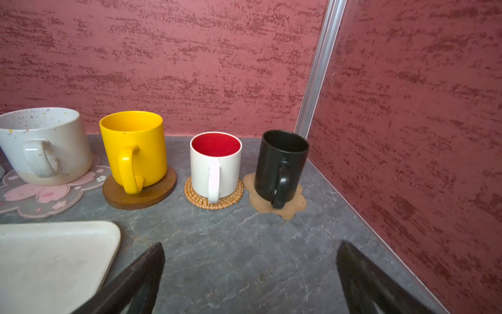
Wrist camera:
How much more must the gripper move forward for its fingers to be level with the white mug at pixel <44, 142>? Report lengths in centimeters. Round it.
About 16 cm.

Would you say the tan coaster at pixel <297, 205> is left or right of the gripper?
I'd say right.

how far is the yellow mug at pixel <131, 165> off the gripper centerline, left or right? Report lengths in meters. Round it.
0.15 m to the left, more or less.

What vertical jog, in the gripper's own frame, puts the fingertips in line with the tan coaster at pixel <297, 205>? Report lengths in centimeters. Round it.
The up/down move of the end effector in its own frame that lines it up with the tan coaster at pixel <297, 205> is 13 cm down.

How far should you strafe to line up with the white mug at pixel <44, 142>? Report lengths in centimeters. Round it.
For the white mug at pixel <44, 142>: 28 cm to the left.

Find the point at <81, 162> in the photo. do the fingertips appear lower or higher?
In the photo, the fingertips appear lower than the point at <81, 162>.

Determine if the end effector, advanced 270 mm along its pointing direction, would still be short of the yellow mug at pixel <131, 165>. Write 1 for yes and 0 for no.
0

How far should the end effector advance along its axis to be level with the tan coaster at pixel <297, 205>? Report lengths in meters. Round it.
That'd be 0.18 m.

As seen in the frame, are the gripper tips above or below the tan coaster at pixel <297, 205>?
In the frame, the gripper tips are below the tan coaster at pixel <297, 205>.

